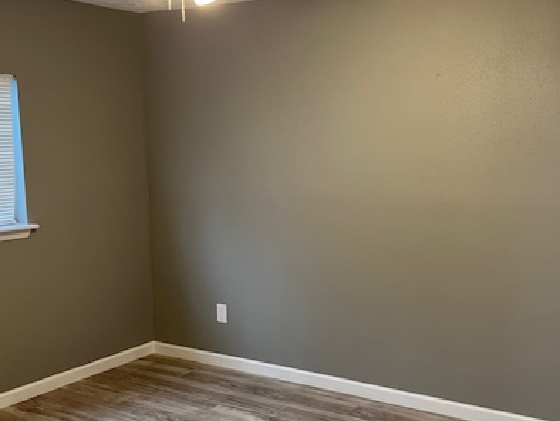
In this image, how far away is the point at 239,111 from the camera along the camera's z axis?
411 centimetres

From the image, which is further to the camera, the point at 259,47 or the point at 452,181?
the point at 259,47

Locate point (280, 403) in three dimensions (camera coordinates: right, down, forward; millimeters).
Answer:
(7, 1080, 3768)

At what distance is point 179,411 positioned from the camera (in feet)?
12.2

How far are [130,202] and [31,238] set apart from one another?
72cm

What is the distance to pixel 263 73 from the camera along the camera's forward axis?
3.98 m

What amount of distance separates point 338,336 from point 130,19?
241 cm

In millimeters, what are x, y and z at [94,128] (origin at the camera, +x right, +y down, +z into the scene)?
(-1132, -503, 4247)

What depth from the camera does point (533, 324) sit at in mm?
3195

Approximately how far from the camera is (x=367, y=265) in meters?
3.71

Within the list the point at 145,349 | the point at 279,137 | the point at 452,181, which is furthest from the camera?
the point at 145,349

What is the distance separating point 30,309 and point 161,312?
93cm

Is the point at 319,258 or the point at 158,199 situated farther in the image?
the point at 158,199

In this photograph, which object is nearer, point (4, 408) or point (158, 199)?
point (4, 408)

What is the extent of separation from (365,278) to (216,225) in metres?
1.10

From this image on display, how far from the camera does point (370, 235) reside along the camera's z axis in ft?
12.1

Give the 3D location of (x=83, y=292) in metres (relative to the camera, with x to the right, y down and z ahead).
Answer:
(-1.20, 0.50, 4.26)

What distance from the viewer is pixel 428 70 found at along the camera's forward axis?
3370mm

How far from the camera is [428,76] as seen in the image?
3374mm

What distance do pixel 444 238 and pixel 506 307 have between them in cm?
47

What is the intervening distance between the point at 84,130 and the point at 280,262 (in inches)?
56.5

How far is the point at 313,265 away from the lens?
12.9ft

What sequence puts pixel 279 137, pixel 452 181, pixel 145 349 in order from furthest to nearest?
pixel 145 349 → pixel 279 137 → pixel 452 181
